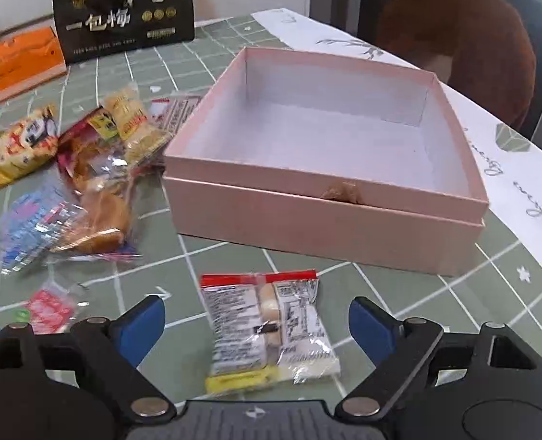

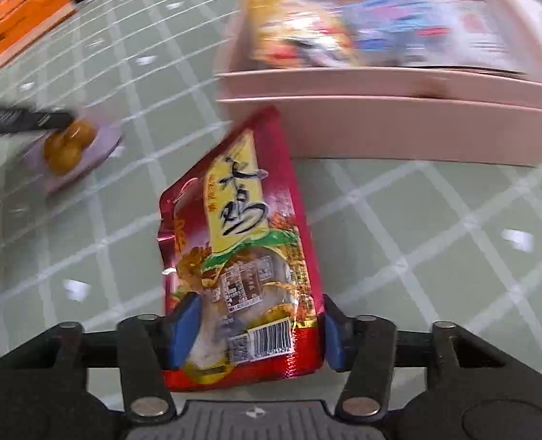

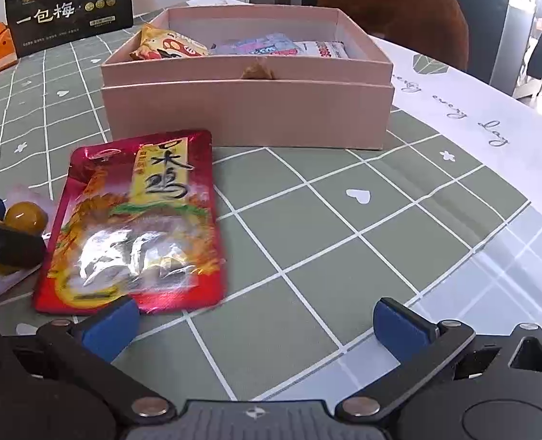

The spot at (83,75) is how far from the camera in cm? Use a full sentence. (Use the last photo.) The z-distance from the camera to the spot at (83,75) is 37.1 centimeters.
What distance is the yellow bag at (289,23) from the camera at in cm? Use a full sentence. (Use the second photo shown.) The camera is separated from the yellow bag at (289,23) by 17.8 centimeters.
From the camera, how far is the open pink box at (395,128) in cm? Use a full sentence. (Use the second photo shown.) The depth of the open pink box at (395,128) is 17.4 centimeters.
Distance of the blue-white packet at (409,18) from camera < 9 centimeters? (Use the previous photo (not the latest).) no
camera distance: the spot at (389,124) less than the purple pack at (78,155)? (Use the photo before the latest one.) yes
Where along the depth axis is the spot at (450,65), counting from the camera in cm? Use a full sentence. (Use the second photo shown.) Seen from the camera, the spot at (450,65) lies at a depth of 18.2 centimeters.
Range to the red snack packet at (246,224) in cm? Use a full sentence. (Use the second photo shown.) The z-distance from the camera to the red snack packet at (246,224) is 12.7 centimeters.
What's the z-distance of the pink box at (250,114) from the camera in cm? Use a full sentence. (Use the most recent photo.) From the lens, the pink box at (250,114) is about 23.7 centimeters away.
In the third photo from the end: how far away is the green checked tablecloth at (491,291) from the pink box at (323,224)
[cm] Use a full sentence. The vector from the pink box at (323,224) to the green checked tablecloth at (491,291) has a length of 13.6 centimeters.
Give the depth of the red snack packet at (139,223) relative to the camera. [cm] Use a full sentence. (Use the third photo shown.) As far as I can tell, the red snack packet at (139,223) is 17.3 centimeters from the camera.
